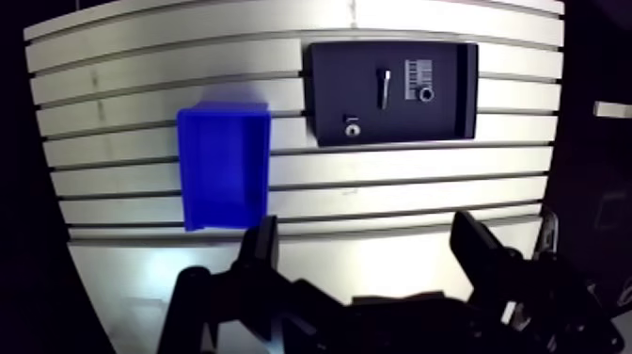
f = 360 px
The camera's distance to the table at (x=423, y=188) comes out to 19.4 inches.
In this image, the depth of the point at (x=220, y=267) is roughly 20.5 inches.
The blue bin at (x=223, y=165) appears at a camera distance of 18.4 inches.
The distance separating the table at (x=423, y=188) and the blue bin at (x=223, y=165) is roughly 10.9 inches.
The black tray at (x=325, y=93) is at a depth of 17.0 inches.
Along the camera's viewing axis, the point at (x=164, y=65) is 16.4 inches out.
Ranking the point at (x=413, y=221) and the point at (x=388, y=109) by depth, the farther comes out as the point at (x=413, y=221).
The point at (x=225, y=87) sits 17.0 inches from the camera.
